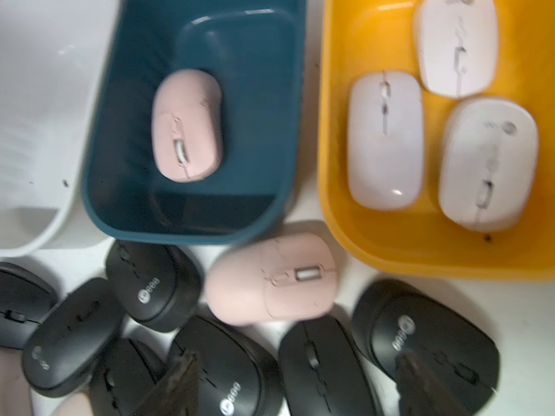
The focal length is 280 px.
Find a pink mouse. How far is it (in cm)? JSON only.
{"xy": [186, 114], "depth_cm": 24.5}
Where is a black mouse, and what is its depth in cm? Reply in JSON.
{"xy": [3, 301], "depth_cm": 25.0}
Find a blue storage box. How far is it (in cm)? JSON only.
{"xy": [214, 12], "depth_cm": 29.6}
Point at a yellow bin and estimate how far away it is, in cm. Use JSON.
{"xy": [551, 72], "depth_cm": 19.8}
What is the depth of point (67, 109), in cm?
31.8
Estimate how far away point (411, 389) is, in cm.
8.1
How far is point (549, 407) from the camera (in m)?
0.186
